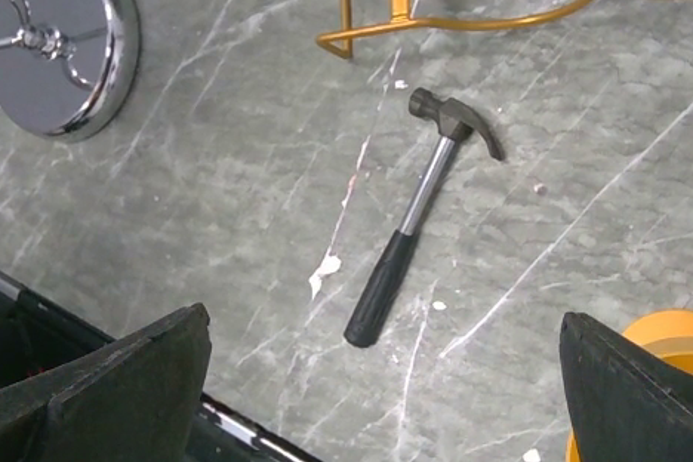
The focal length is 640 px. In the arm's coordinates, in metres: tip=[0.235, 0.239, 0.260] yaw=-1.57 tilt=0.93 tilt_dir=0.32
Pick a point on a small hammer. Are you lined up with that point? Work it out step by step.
Small hammer: pixel (456, 119)
Spot straight below the gripper: (560, 273)
Offset right in the image ≈ -0.058 m
Offset up in the image ≈ 0.091 m
Image right, in the arm's axes = (cos(yaw), sin(yaw)) = (cos(-1.57), sin(-1.57)) = (0.001, -1.000)
Image up, in the arm's axes = (-sin(yaw), cos(yaw)) = (1.000, 0.001)
Move = offset right · image right + offset up · image up = -0.058 · (0.001, -1.000) + 0.091 · (1.000, 0.001) = (0.091, 0.058) m
New position = tip + move = (0.235, 0.239) + (0.091, 0.058) = (0.326, 0.297) m
Distance to move = √(0.091² + 0.058²) = 0.108 m
Lined up (within 0.02 m)? 0.108 ≥ 0.02, so no
